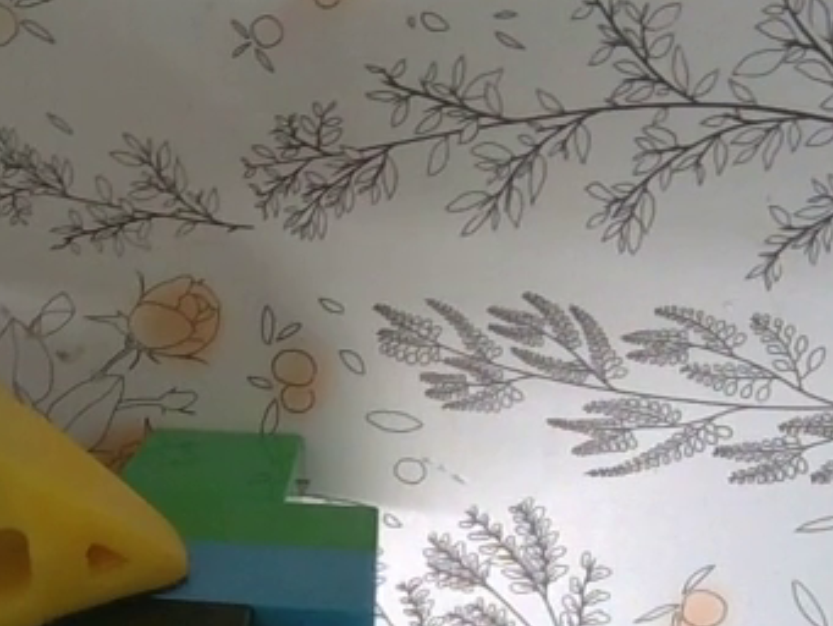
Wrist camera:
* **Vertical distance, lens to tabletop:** 19.0 centimeters.
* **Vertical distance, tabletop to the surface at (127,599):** 7.8 centimeters.
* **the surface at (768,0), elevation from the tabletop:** 0.0 centimeters.
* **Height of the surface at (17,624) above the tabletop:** 8.9 centimeters.
